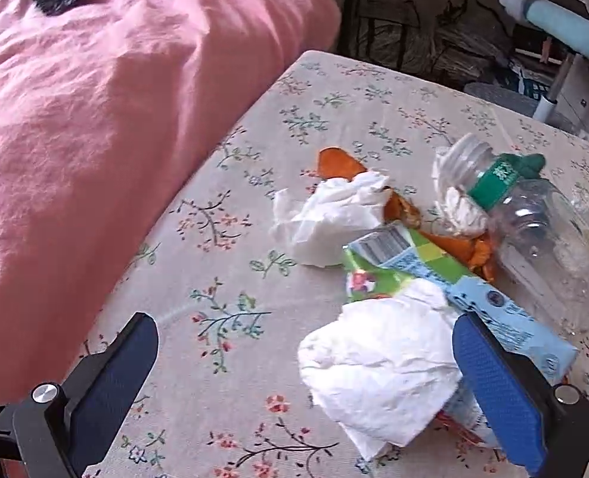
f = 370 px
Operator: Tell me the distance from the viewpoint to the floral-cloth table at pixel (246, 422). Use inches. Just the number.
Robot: 6.9
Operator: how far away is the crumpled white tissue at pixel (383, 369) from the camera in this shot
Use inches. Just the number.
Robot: 6.0
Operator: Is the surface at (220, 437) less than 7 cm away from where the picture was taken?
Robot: No
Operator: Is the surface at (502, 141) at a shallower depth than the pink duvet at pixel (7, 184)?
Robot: No
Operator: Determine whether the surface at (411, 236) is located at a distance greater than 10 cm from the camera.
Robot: Yes
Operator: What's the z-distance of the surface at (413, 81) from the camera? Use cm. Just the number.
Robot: 41.7
